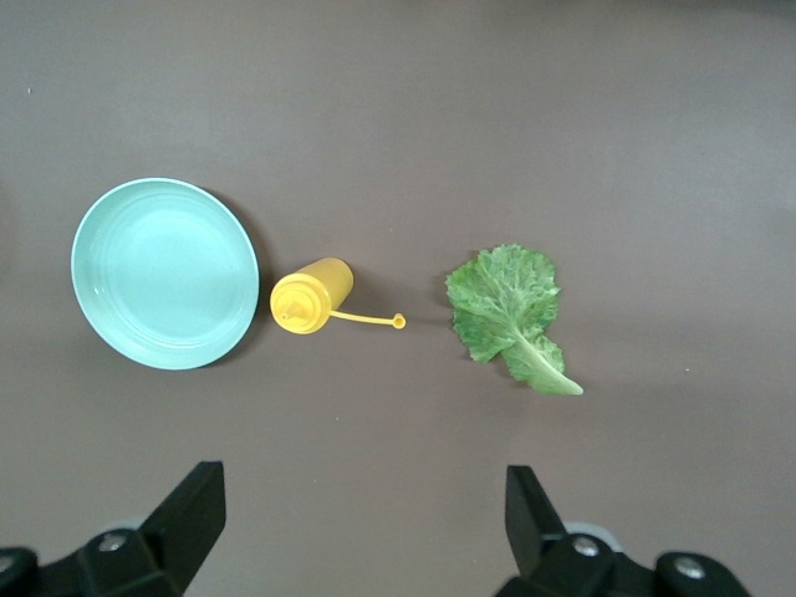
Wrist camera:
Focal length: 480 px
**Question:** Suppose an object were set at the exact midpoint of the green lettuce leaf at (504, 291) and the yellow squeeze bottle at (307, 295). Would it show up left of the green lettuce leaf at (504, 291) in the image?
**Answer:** yes

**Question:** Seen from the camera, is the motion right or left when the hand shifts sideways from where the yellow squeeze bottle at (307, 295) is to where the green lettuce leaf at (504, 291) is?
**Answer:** right

